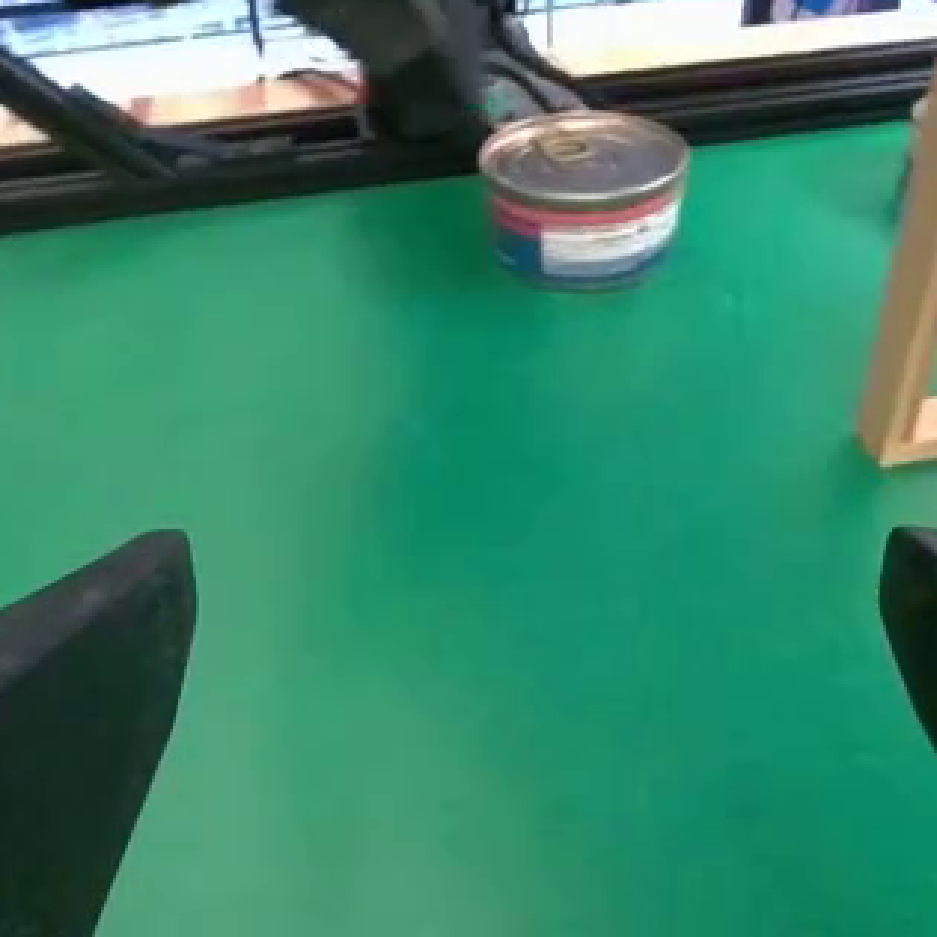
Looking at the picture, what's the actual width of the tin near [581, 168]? About 77 mm across.
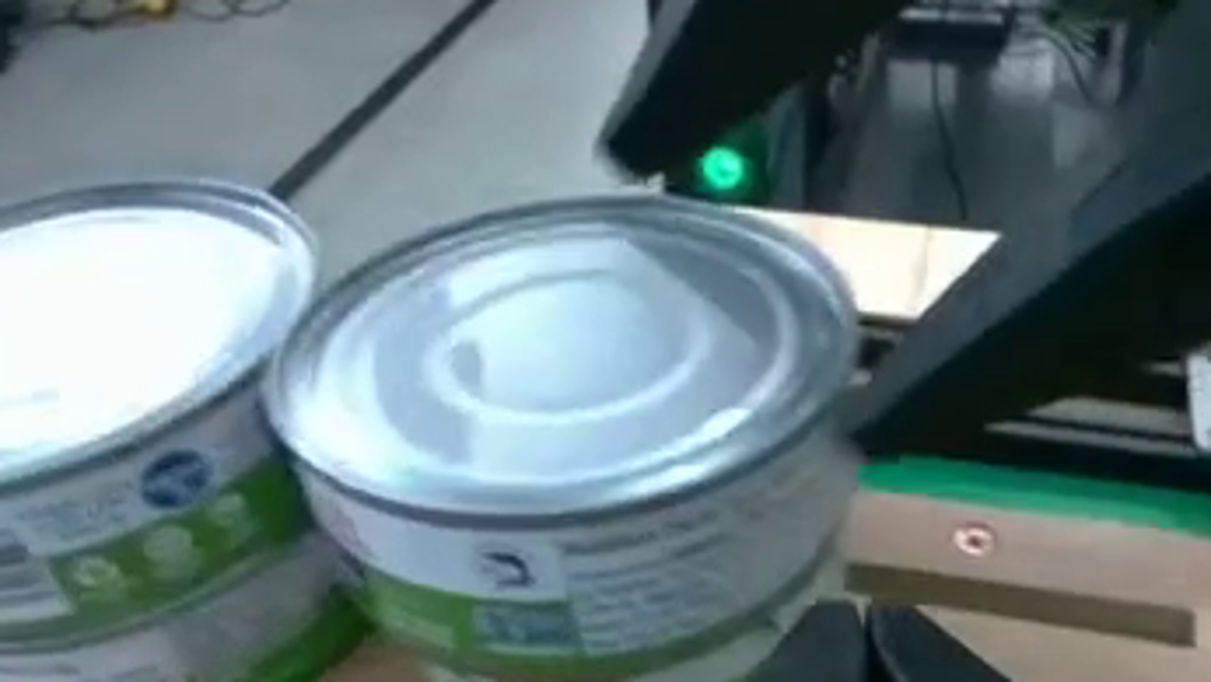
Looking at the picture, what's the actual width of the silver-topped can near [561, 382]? About 79 mm across.
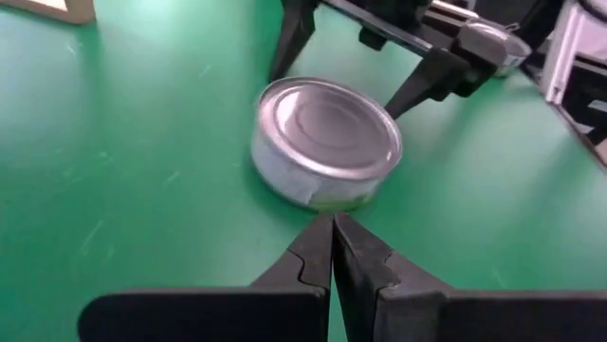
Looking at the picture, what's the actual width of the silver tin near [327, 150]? About 73 mm across.
